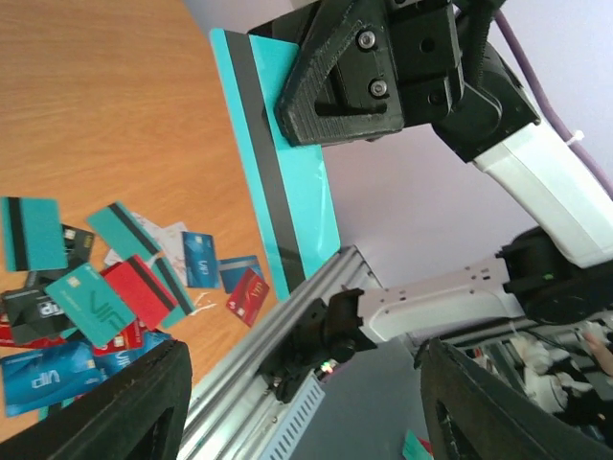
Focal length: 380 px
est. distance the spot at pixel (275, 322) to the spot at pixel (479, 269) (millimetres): 319
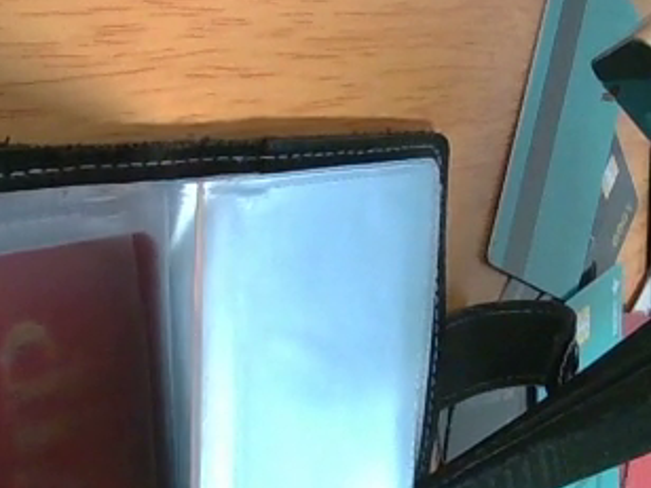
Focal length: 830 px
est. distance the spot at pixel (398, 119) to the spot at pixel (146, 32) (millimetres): 65
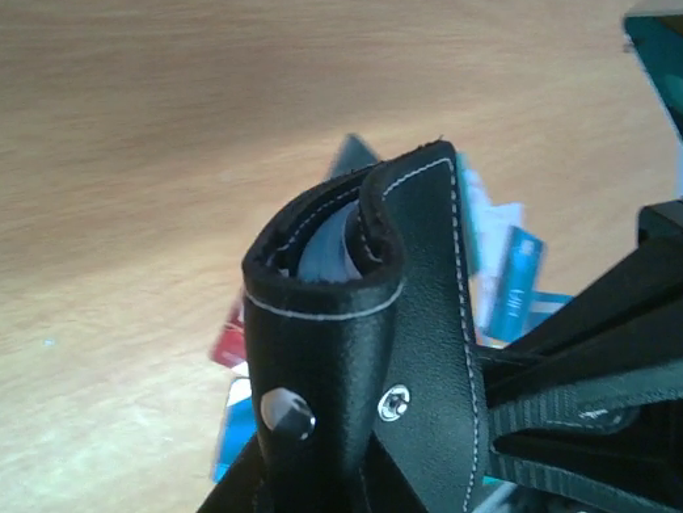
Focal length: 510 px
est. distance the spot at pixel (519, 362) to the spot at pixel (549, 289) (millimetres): 332
